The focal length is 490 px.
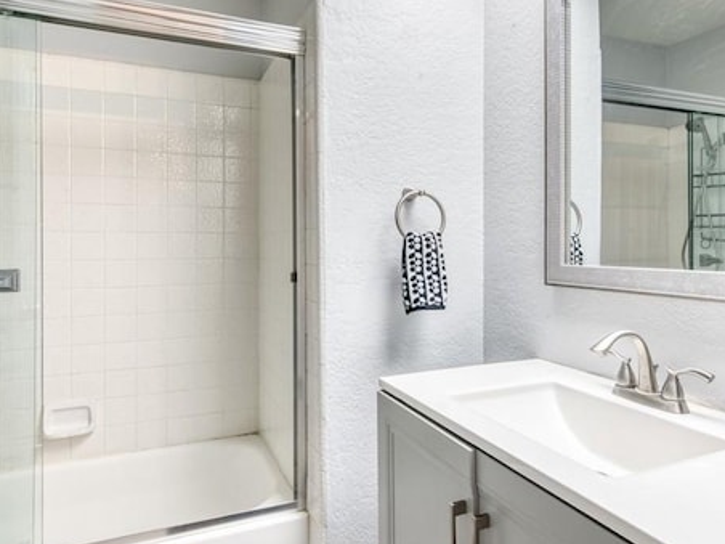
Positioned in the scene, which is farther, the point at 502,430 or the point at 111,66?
the point at 111,66

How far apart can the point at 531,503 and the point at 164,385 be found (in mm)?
1984

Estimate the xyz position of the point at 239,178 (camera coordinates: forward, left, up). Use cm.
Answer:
(241, 59, 45)

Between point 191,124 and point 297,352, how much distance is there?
4.26 feet

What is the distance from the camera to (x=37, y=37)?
142cm

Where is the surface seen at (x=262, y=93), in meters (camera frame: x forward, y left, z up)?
(2.34, 0.47, 0.85)

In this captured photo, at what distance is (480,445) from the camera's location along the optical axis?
33.2 inches

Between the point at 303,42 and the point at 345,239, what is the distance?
0.64 m

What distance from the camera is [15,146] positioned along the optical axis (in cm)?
150

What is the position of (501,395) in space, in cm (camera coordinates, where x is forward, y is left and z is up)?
(114, -32, -29)

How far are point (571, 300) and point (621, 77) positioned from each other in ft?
1.87

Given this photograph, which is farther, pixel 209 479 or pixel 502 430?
pixel 209 479

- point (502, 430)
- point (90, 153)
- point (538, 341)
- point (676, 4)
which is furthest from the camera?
point (90, 153)

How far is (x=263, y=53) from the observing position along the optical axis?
1560mm

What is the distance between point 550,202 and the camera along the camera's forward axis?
4.39 ft

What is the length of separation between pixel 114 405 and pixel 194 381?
0.34m

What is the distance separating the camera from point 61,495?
6.84 ft

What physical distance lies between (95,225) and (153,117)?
1.78 feet

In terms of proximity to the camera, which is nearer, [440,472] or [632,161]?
[440,472]

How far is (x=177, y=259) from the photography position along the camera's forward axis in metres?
2.33

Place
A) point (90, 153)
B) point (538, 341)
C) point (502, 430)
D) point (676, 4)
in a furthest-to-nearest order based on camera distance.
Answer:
1. point (90, 153)
2. point (538, 341)
3. point (676, 4)
4. point (502, 430)

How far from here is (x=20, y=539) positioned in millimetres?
1445

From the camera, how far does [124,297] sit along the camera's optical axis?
2255mm
